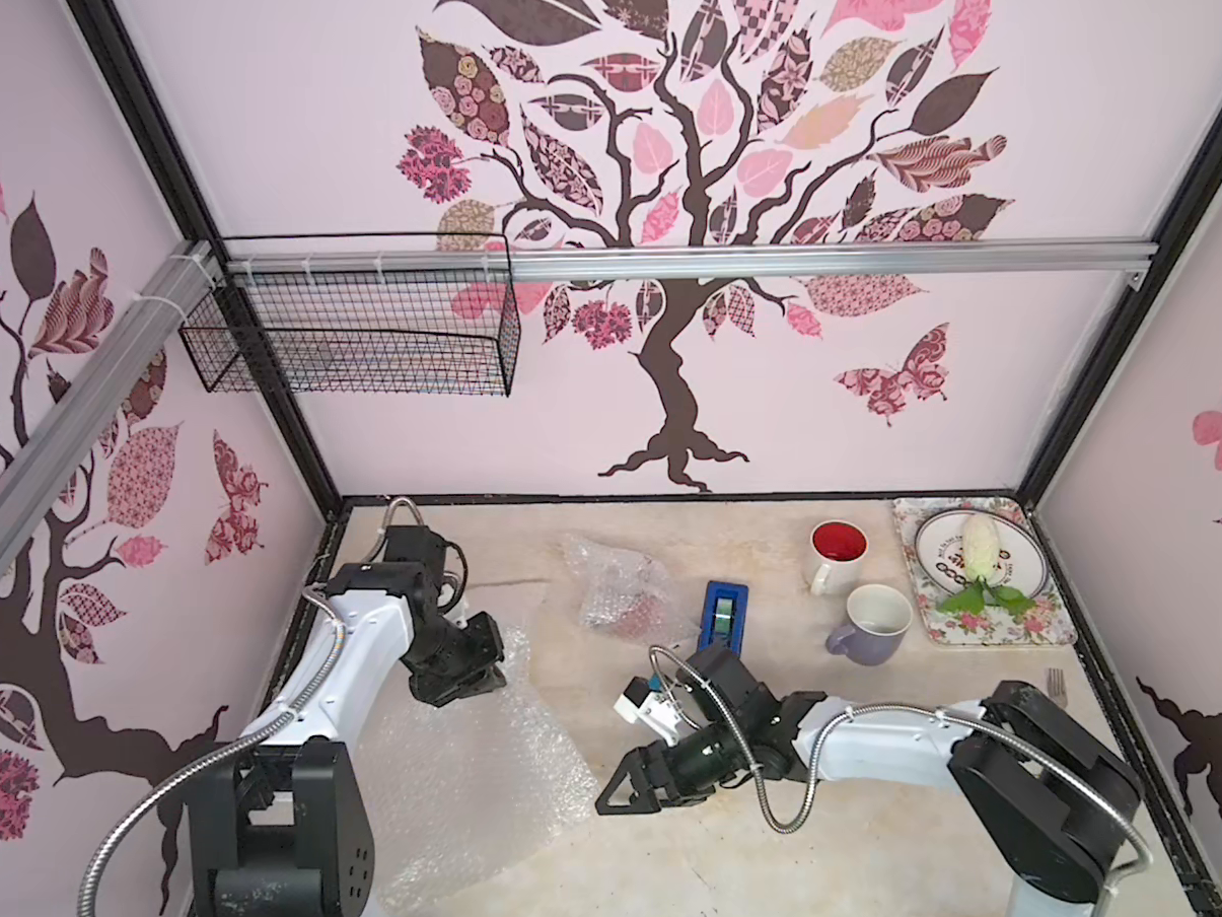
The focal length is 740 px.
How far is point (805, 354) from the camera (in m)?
1.08
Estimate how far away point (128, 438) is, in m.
0.80
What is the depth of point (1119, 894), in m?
0.83
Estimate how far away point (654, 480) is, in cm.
124.4
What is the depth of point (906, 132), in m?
0.84
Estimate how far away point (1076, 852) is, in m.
0.47
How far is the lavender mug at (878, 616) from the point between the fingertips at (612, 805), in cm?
45.7
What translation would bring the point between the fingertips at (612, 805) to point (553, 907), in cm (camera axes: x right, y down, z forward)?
-6.6, 11.5, 0.3
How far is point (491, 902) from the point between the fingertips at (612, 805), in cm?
17.7
